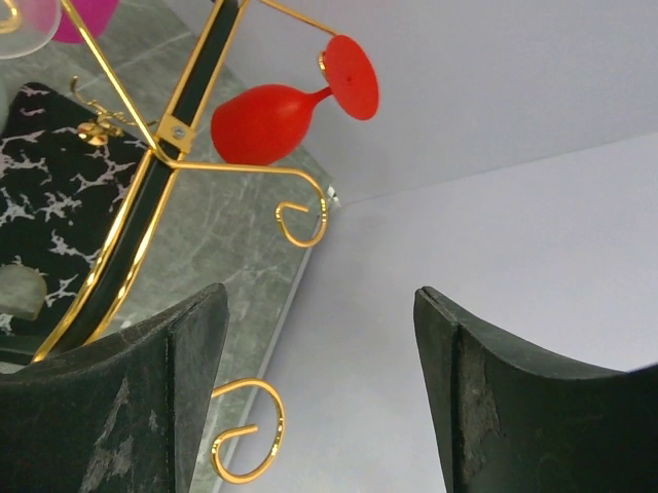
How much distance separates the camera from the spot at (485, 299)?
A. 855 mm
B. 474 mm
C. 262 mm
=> B
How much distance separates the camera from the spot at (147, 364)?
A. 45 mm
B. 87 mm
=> B
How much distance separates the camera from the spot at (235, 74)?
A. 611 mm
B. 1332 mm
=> A
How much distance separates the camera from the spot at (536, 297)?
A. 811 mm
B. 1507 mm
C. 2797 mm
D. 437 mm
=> D
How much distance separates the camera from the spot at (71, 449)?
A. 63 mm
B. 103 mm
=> A
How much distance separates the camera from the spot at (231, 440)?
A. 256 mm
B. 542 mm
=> B
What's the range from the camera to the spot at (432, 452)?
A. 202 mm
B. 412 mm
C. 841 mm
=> B
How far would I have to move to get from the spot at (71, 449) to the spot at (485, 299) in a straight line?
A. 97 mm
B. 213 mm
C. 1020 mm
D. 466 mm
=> D
